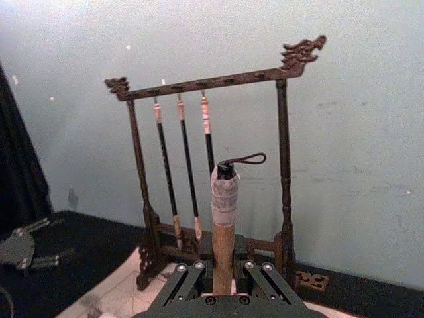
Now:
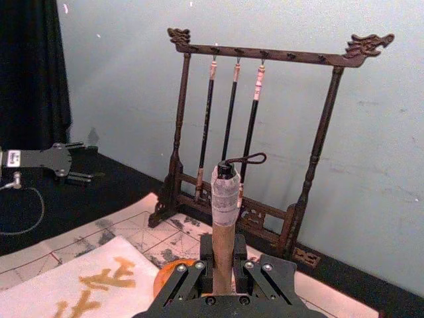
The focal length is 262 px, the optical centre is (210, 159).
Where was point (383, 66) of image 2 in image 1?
[330, 63]
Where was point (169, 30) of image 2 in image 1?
[106, 81]
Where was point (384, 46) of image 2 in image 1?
[319, 49]
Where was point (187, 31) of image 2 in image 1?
[124, 78]
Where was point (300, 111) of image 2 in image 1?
[263, 128]
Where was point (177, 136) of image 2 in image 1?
[144, 187]
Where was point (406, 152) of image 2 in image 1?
[381, 145]
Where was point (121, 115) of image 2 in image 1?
[93, 171]
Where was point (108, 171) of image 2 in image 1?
[92, 233]
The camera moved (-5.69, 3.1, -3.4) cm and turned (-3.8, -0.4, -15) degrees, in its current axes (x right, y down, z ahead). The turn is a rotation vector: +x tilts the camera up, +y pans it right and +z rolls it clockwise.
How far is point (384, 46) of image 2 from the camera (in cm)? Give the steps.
Match in image 1: (319, 49)
Lens distortion: small
Without the rotation = (319, 49) rotated by (3.8, 0.4, 15) degrees = (352, 61)
Parallax in x = 352 - 384 = -32 px
Pixels from centre = 352 - 210 = 142 px
Depth = (focal length * move right - pixels from centre * move ahead) / parallax = (262 * (-5.69) - 142 * (-3.4)) / (-32) = (-1490.78 - (-482.8)) / (-32) = -1007.98 / (-32) = 31.5 cm
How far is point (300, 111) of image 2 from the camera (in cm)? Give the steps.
Match in image 1: (263, 128)
Lens distortion: small
Without the rotation = (263, 128) rotated by (3.8, 0.4, 15) degrees = (274, 126)
Parallax in x = 274 - 300 = -26 px
Pixels from centre = 274 - 210 = 64 px
Depth = (focal length * move right - pixels from centre * move ahead) / parallax = (262 * (-5.69) - 64 * (-3.4)) / (-26) = (-1490.78 - (-217.6)) / (-26) = -1273.18 / (-26) = 49.0 cm
